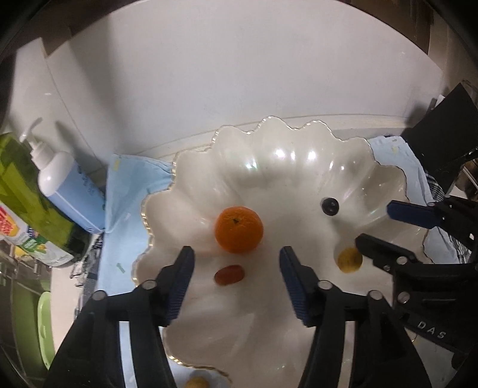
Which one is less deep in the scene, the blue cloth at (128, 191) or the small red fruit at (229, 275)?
small red fruit
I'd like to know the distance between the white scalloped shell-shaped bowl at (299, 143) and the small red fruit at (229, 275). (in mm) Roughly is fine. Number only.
175
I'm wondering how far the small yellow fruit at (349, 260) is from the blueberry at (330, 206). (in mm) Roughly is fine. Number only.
70
